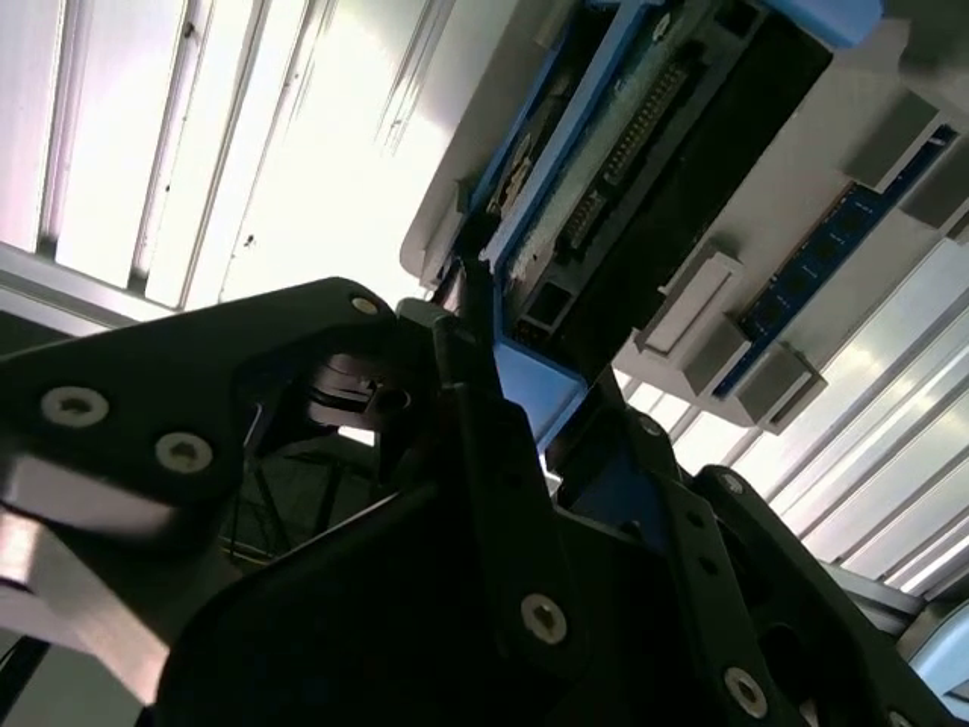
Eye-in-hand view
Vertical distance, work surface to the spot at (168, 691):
22.8 centimeters
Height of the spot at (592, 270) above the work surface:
15.6 centimeters
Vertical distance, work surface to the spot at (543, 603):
21.6 centimeters
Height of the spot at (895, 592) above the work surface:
0.0 centimeters
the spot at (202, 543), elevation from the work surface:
21.2 centimeters
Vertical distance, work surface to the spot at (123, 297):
0.0 centimeters
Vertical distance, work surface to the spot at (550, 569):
21.1 centimeters
